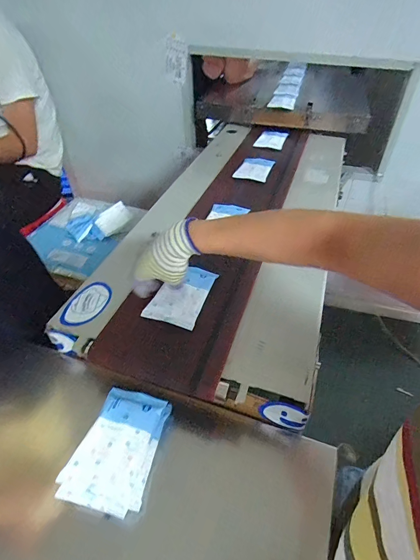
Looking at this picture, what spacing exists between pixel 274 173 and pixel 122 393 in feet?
2.903

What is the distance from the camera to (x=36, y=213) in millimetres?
1246

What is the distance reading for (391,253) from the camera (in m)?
0.298

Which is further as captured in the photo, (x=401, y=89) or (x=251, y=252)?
(x=401, y=89)

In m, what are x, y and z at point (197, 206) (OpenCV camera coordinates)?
(-0.040, -0.248, 1.092)

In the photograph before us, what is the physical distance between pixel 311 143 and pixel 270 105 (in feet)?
0.627

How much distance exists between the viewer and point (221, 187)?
3.440 feet

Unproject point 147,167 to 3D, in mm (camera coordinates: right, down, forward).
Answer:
(-271, -489, 1425)

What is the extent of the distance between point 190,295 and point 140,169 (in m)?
1.065

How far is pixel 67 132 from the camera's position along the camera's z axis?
135.7cm

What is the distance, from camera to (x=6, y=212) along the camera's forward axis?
1.184 metres

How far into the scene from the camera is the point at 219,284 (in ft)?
1.928

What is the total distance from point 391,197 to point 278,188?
1.739 ft

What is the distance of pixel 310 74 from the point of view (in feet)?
3.692

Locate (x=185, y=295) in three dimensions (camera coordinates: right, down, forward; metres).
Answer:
(-0.041, 0.026, 0.539)

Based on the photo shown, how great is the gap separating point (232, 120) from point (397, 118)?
54.7cm

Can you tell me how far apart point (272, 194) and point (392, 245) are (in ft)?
2.947

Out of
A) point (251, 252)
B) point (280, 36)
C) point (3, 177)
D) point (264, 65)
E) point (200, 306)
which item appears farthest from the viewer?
point (264, 65)

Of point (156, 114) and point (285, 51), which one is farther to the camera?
point (156, 114)

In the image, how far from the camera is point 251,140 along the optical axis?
1.165 metres

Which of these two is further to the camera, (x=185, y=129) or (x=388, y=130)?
(x=185, y=129)

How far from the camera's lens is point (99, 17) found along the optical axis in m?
1.070

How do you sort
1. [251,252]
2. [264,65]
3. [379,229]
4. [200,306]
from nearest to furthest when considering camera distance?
[379,229]
[251,252]
[200,306]
[264,65]
